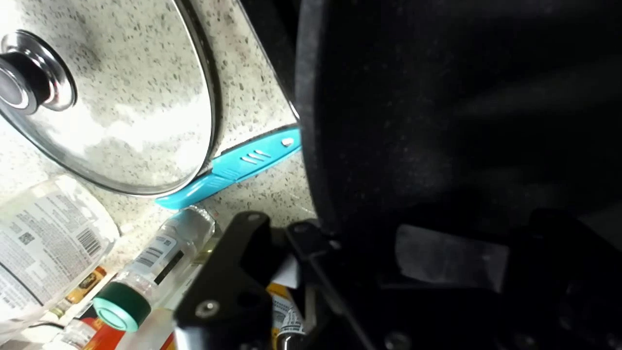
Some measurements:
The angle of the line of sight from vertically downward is 40 degrees.
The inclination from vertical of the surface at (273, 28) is 88 degrees.
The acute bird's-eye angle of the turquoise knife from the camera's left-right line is 36 degrees.
